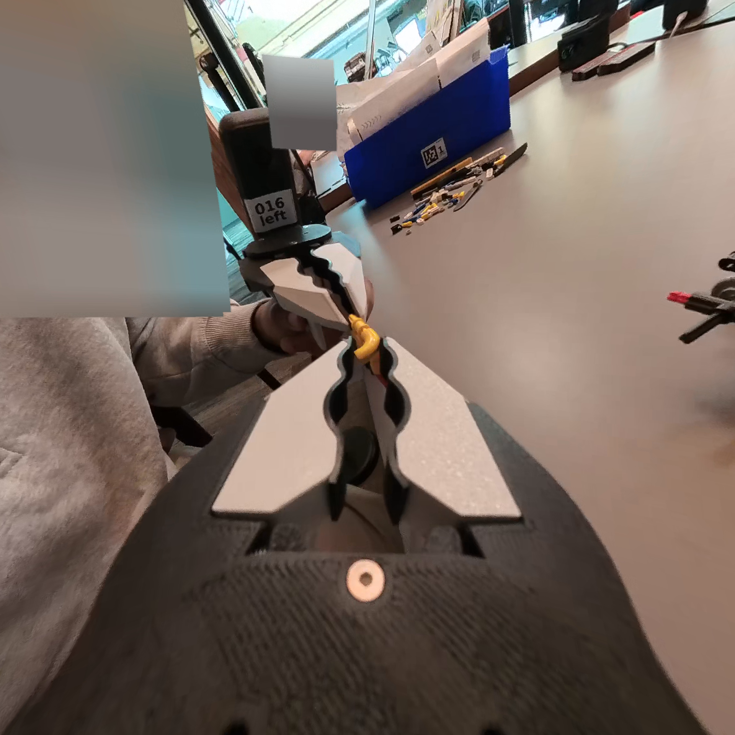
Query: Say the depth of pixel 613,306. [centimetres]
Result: Approximately 18.5 centimetres.
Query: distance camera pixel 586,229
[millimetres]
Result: It's roughly 246 millimetres from the lens.
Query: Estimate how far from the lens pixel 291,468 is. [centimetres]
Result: Close to 7.3 centimetres.
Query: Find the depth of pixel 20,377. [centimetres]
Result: The camera is 19.8 centimetres from pixel 20,377.
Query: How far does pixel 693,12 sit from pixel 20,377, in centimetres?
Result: About 92.0 centimetres apart.
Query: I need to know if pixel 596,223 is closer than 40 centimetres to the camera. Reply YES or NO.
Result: YES
